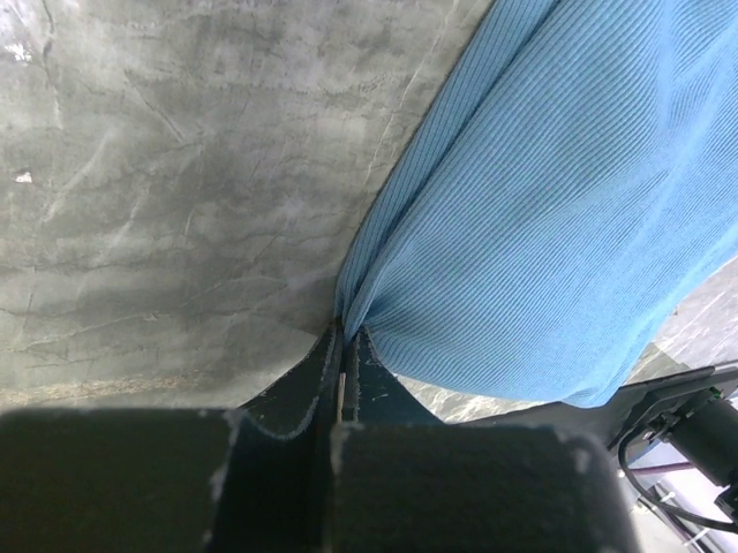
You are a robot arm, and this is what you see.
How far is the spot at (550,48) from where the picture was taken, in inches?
About 4.6 in.
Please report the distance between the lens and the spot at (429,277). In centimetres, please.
About 14.7 cm.
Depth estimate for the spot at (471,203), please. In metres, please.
About 0.136 m.
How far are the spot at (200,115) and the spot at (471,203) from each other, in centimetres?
About 8.0 cm.
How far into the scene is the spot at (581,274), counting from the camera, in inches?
About 7.1 in.
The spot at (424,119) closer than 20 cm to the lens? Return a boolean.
True
